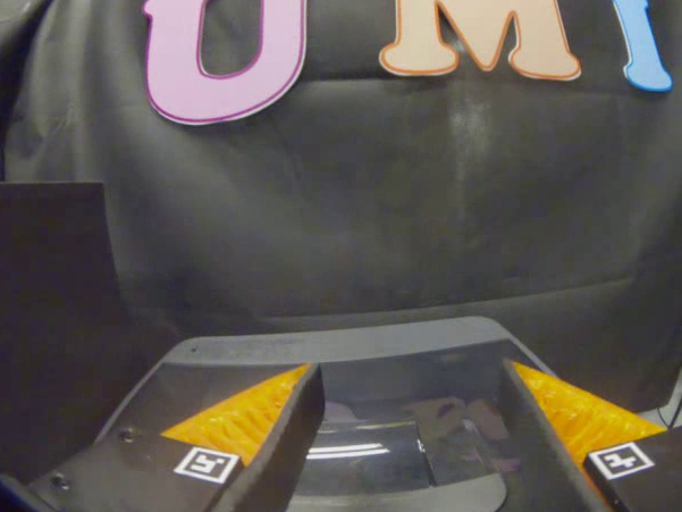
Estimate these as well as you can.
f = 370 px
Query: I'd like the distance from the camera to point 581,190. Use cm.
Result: 49 cm.
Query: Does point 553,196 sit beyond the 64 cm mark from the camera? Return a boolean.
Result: False
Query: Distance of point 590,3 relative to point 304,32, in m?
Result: 0.51 m.
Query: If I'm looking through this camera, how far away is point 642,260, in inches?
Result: 20 in.
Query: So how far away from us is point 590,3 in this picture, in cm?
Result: 39 cm.
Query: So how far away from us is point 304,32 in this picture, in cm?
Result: 43 cm.
